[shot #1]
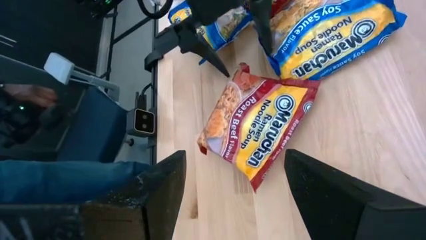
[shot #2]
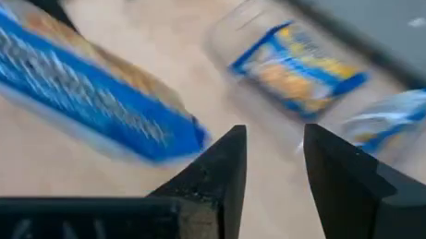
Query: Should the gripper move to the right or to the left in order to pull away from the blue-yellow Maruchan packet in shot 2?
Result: left
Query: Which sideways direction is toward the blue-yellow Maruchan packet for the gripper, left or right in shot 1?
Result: right
